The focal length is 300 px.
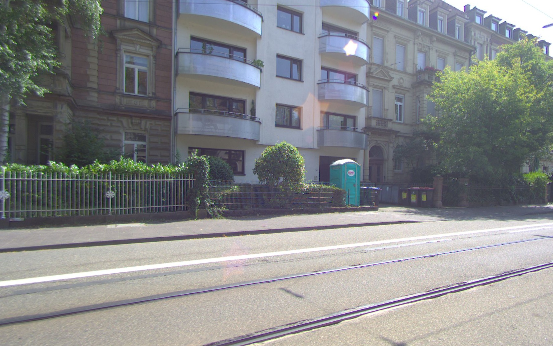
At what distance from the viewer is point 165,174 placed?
1064 centimetres

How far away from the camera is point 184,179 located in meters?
10.7

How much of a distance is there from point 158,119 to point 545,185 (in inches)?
1169

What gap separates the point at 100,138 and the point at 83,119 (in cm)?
117

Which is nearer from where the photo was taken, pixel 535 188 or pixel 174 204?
pixel 174 204

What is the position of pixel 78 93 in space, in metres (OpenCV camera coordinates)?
(-8.84, -3.40, 13.93)

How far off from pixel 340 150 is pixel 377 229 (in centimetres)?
1241

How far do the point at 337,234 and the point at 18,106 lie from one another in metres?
12.4

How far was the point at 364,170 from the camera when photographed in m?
21.6

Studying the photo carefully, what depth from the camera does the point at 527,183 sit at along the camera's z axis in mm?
21231

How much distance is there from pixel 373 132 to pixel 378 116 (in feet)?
3.81

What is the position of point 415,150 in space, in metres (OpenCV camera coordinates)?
(9.46, -1.43, 20.30)

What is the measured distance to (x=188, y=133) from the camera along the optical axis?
1620cm

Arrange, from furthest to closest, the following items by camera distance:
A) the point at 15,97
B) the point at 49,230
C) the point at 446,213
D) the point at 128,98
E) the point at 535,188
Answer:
the point at 535,188 → the point at 128,98 → the point at 446,213 → the point at 15,97 → the point at 49,230

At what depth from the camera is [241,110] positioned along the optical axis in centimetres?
2066

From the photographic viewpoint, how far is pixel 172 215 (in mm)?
10252

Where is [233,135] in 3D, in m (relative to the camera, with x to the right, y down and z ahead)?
(-2.41, -2.00, 17.22)

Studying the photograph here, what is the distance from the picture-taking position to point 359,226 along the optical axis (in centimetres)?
943

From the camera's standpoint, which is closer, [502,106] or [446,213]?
[446,213]

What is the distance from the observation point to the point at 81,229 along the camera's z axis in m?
7.72

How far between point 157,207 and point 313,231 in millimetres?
6616

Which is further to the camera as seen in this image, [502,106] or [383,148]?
[383,148]

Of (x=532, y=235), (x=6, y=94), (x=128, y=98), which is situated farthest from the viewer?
(x=128, y=98)
